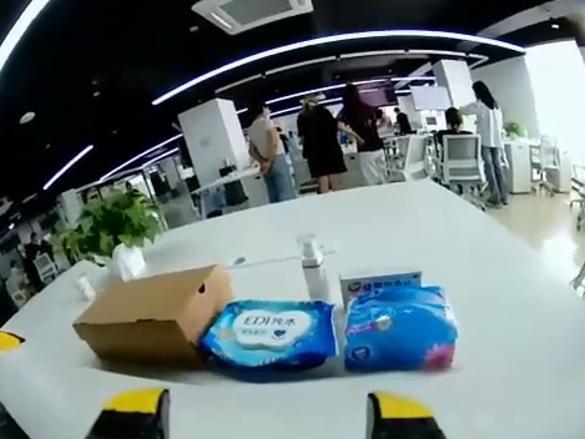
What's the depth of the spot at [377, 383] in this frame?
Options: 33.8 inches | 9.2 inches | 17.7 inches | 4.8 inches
9.2 inches
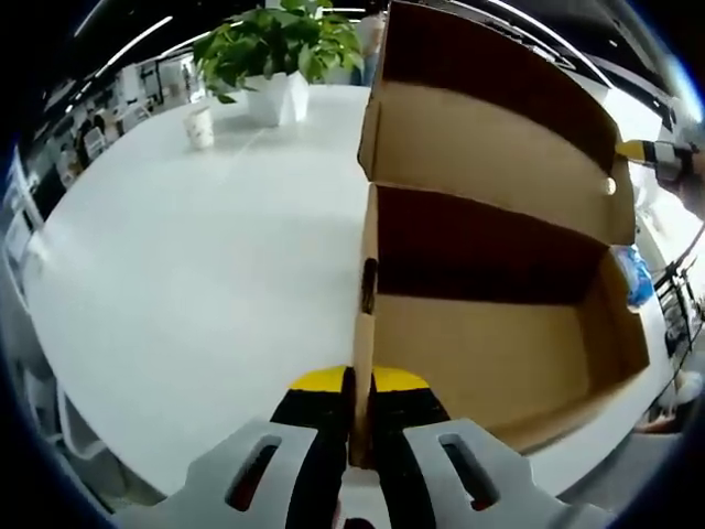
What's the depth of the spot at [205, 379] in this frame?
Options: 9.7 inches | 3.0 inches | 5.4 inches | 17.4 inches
5.4 inches
